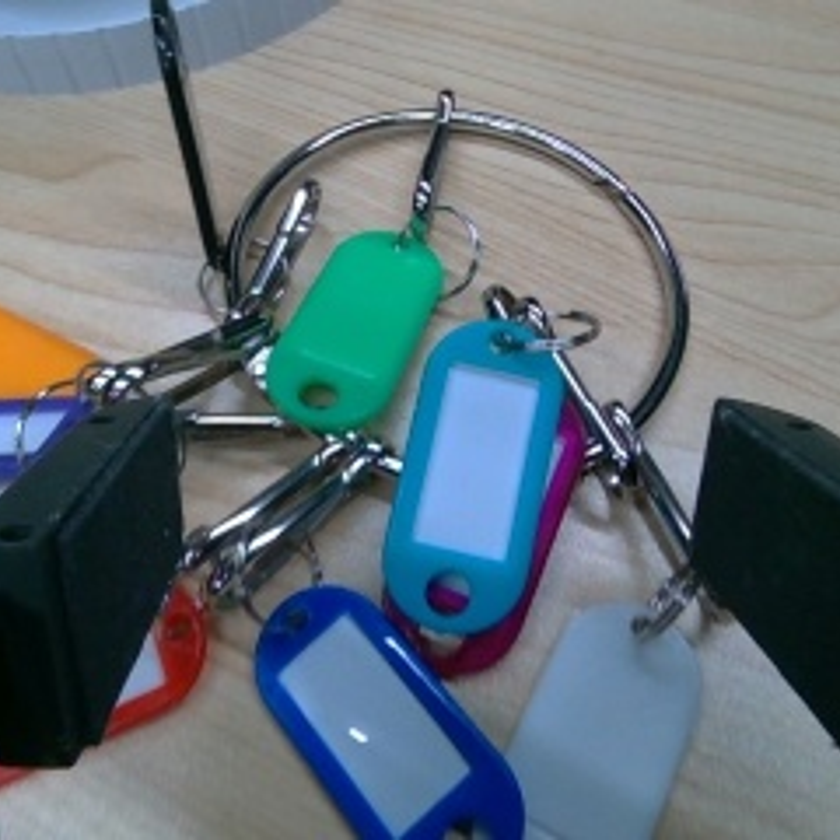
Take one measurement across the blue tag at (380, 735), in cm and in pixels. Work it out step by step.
Real size ≈ 2.1 cm
Endpoints: (325, 782), (441, 686)
Size in pixels = √((441 - 325)² + (782 - 686)²) = 151 px
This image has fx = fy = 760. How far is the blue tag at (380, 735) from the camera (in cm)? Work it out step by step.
Depth = focal length × real size / size in pixels = 760 × 2.1 / 151 = 10.6 cm
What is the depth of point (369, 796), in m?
0.10
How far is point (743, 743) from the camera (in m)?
0.11
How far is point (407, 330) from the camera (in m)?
0.13
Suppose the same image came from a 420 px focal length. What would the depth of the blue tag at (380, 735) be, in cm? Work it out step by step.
Depth = focal length × real size / size in pixels = 420 × 2.1 / 151 = 5.8 cm
